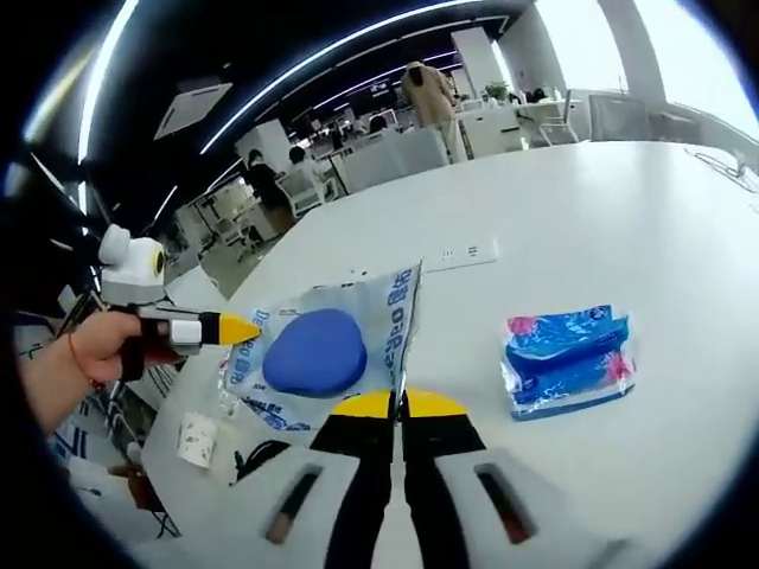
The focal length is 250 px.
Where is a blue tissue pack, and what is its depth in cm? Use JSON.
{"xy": [567, 362], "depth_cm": 17.7}
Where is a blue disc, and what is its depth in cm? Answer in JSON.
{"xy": [314, 358], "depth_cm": 16.6}
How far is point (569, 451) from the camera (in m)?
0.128
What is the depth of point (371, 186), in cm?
106.4
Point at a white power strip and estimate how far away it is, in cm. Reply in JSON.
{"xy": [476, 251], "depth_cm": 38.8}
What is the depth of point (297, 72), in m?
3.274
